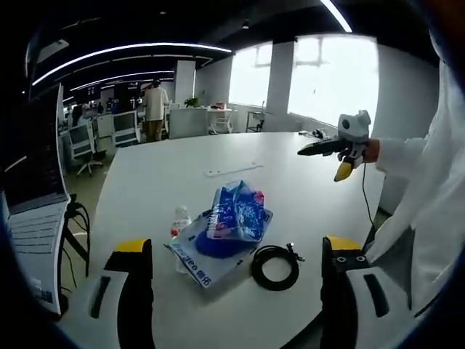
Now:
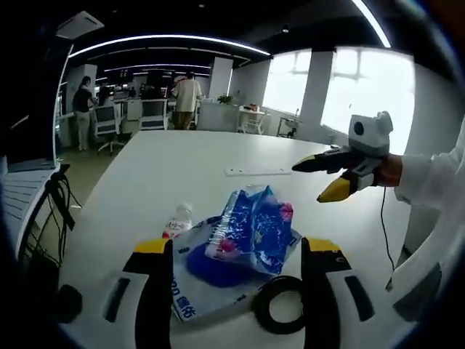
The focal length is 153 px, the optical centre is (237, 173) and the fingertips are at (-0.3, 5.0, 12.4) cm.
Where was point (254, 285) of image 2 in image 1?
[246, 251]
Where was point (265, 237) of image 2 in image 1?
[246, 217]
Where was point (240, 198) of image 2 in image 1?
[223, 193]
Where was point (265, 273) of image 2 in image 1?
[251, 241]
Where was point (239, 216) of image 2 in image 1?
[225, 206]
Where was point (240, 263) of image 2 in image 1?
[233, 238]
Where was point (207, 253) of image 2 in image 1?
[208, 236]
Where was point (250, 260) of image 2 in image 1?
[238, 234]
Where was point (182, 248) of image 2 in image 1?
[190, 236]
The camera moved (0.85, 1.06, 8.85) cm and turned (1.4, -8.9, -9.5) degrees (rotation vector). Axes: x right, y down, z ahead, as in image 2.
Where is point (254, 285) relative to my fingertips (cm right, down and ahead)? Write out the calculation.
Same point in image 1: (246, 251)
Lens distortion: too large to triangulate
Depth by eye ≈ 15.6 cm
Right of the camera ≈ 2.2 cm
Down from the camera ≈ 14.3 cm
Offset = (right, down, depth) - fingertips = (2.2, 14.3, 15.6) - (-0.3, 5.0, 12.4) = (2.5, 9.3, 3.2) cm
Between the fingers? no
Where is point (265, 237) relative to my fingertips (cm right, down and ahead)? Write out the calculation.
Same point in image 1: (246, 217)
Lens distortion: too large to triangulate
Depth by eye ≈ 20.1 cm
Right of the camera ≈ 4.0 cm
Down from the camera ≈ 9.1 cm
Offset = (right, down, depth) - fingertips = (4.0, 9.1, 20.1) - (-0.3, 5.0, 12.4) = (4.3, 4.1, 7.7) cm
Between the fingers? no
